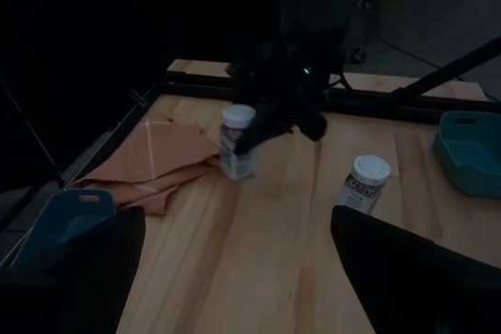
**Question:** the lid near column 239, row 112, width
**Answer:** 0.040 m.

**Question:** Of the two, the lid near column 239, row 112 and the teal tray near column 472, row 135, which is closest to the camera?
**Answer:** The lid.

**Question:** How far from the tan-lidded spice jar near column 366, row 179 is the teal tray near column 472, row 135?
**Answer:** 0.332 m.

